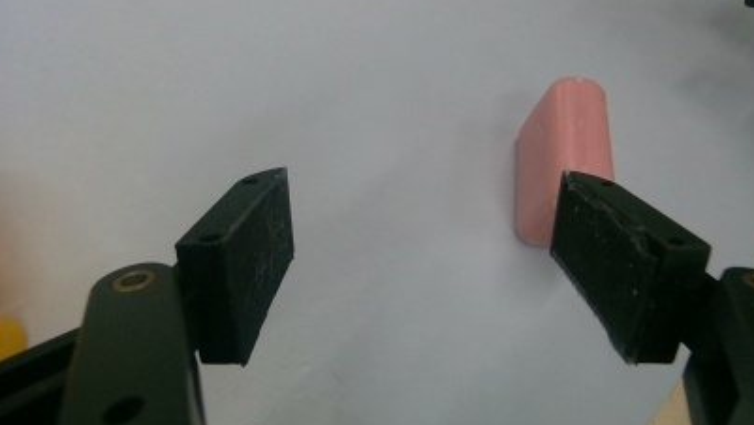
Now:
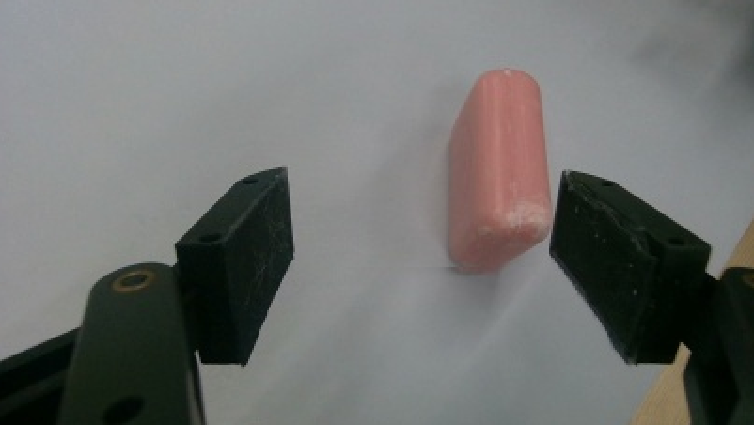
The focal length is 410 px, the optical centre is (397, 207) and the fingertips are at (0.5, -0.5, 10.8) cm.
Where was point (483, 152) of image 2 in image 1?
[557, 141]
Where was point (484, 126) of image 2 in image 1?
[558, 121]
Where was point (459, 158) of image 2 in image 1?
[531, 149]
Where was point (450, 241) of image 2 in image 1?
[517, 221]
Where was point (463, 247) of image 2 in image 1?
[530, 225]
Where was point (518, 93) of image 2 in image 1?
[588, 96]
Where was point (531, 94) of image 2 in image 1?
[599, 99]
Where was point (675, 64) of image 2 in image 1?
[720, 93]
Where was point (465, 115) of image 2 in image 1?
[537, 114]
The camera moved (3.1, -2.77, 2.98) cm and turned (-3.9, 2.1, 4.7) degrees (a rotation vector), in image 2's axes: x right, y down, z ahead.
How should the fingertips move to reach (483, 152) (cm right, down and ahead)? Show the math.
Match in image 1: (557, 141)
Lens distortion: small
Without the rotation = (557, 141) rotated by (3.9, -2.1, -4.7) degrees = (535, 101)
Disparity in x = 535 - 483 = 52 px
Pixels from centre = 535 - 397 = 138 px
Depth = (focal length * move right - pixels from centre * move ahead) / disparity = (410 * 3.1 - 138 * 2.98) / 52 = (1271 - 411.24) / 52 = 859.76 / 52 = 16.5 cm
Right of the camera = (x - centre x) * depth / focal length = (483 - 397) * 16.5 / 410 = 3.5 cm
Down from the camera = (y - centre y) * depth / focal length = (152 - 207) * 16.5 / 410 = -2.2 cm
Offset = (right, down, depth) - fingertips = (3.5, -2.2, 16.5) - (0.5, -0.5, 10.8) = (3.0, -1.7, 5.7) cm
If I closed now, would that point be between the fingertips? no
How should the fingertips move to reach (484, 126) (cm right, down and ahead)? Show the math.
Match in image 1: (558, 121)
Lens distortion: small
Without the rotation = (558, 121) rotated by (3.9, -2.1, -4.7) degrees = (535, 80)
Disparity in x = 535 - 484 = 51 px
Pixels from centre = 535 - 397 = 138 px
Depth = (focal length * move right - pixels from centre * move ahead) / disparity = (410 * 3.1 - 138 * 2.98) / 51 = (1271 - 411.24) / 51 = 859.76 / 51 = 16.9 cm
Right of the camera = (x - centre x) * depth / focal length = (484 - 397) * 16.9 / 410 = 3.6 cm
Down from the camera = (y - centre y) * depth / focal length = (126 - 207) * 16.9 / 410 = -3.3 cm
Offset = (right, down, depth) - fingertips = (3.6, -3.3, 16.9) - (0.5, -0.5, 10.8) = (3.1, -2.8, 6.1) cm
If I closed now, would that point be between the fingertips? no
